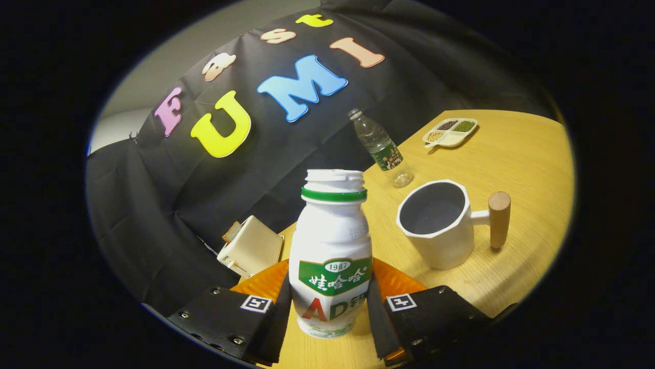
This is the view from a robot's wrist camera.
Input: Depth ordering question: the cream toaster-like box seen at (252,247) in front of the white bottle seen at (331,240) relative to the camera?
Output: Nope
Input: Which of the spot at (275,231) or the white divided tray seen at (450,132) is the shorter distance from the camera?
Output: The white divided tray seen at (450,132)
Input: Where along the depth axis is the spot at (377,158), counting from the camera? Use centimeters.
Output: 35.5 cm
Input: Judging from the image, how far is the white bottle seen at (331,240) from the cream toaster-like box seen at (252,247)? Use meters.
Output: 0.403 m
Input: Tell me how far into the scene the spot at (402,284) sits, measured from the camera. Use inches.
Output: 3.4 in
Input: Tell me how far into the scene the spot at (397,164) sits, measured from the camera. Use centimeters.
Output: 35.9 cm
